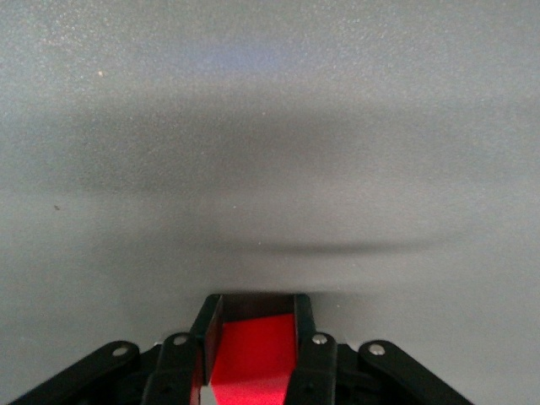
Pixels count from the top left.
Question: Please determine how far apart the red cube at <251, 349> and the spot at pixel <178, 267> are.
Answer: 4.7 centimeters

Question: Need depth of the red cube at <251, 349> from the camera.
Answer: 13.6 centimeters

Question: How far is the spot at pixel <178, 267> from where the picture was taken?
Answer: 14.3 centimeters

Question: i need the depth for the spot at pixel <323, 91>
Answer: 11.9 centimeters

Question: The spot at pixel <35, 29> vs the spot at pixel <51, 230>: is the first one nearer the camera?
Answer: yes

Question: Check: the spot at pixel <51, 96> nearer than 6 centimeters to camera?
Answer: no

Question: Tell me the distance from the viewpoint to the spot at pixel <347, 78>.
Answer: 11.8 centimeters

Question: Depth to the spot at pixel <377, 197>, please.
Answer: 13.2 centimeters

